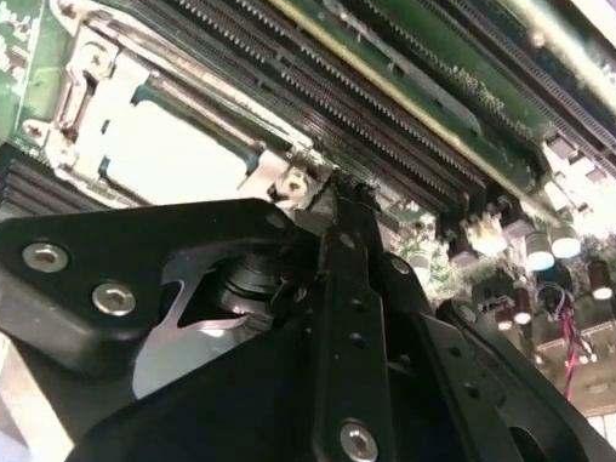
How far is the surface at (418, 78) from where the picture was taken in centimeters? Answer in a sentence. Its depth is about 12.0 cm.
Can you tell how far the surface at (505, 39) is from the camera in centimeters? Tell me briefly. Around 10.6 cm.
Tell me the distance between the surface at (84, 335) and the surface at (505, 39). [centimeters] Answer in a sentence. I'd say 10.2 cm.
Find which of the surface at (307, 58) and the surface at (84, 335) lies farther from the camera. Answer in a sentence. My answer is the surface at (307, 58).
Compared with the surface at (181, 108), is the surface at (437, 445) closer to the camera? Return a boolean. true
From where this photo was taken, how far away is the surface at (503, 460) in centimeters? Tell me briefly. 6.9 cm from the camera.
